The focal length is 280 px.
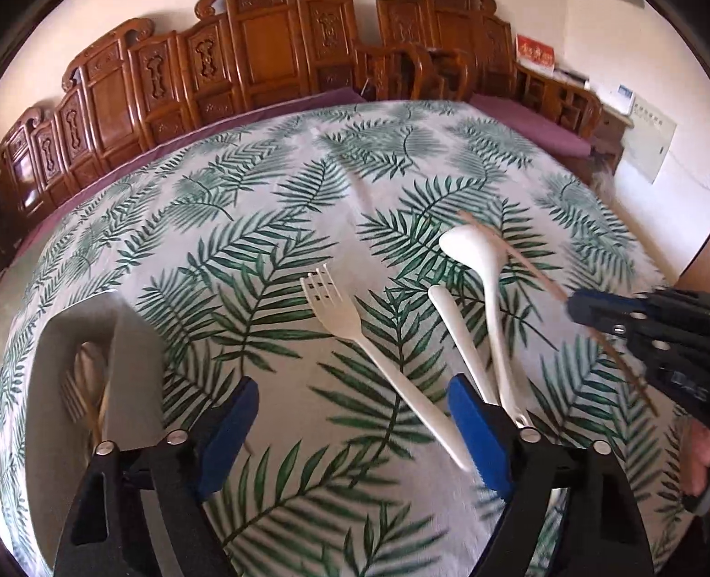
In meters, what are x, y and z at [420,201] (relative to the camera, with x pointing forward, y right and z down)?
(0.257, 0.062, -0.084)

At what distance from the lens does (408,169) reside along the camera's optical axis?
29.7 cm

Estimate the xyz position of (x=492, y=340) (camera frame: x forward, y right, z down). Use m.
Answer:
(0.164, 0.088, 0.033)

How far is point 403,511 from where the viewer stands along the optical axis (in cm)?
10.9

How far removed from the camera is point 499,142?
0.37 meters

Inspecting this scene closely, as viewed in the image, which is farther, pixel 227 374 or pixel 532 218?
pixel 532 218

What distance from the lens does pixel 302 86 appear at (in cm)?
89.0

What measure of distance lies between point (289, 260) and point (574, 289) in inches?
9.52

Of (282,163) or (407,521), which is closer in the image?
(407,521)

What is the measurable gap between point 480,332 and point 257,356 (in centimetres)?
14.5

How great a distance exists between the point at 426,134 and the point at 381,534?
0.45 meters

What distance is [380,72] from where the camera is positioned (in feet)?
2.31

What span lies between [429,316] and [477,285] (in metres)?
0.05

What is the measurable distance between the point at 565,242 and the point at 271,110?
993 millimetres

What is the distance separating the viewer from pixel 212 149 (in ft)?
1.27

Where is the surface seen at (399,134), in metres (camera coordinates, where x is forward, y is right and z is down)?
(0.365, 0.065, -0.225)

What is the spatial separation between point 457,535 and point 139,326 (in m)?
0.23

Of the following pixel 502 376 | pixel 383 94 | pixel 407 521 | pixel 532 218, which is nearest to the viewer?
pixel 407 521

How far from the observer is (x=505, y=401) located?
0.446ft

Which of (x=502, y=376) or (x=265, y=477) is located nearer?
(x=265, y=477)

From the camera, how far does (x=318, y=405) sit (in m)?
0.15

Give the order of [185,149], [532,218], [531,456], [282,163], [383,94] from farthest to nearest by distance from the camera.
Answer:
[383,94] → [185,149] → [282,163] → [532,218] → [531,456]

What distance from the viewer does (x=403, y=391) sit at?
14.8 cm
